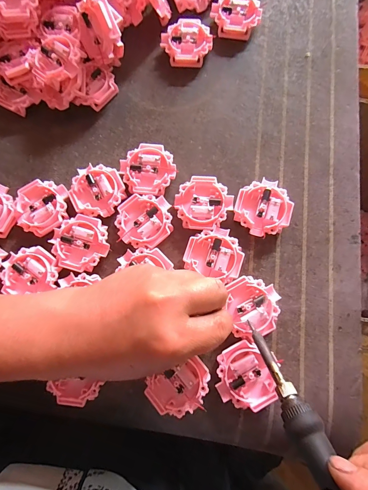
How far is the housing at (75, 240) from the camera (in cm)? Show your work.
Edge pixels: (48, 242), (107, 242)
True size ≈ 5.6 cm
Size in the image = 107 − 48 = 59 px
Focal length ≈ 270 px
Depth = focal length × true size / size in the image = 270 × 5.6 / 59 = 25.6 cm
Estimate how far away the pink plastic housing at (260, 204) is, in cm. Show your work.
Edge pixels: (233, 208), (293, 208)
True size ≈ 5.8 cm
Size in the image = 293 − 233 = 60 px
Depth = focal length × true size / size in the image = 270 × 5.8 / 60 = 26.1 cm
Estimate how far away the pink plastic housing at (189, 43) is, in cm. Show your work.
Edge pixels: (160, 43), (212, 43)
True size ≈ 5.9 cm
Size in the image = 212 − 160 = 52 px
Depth = focal length × true size / size in the image = 270 × 5.9 / 52 = 30.6 cm
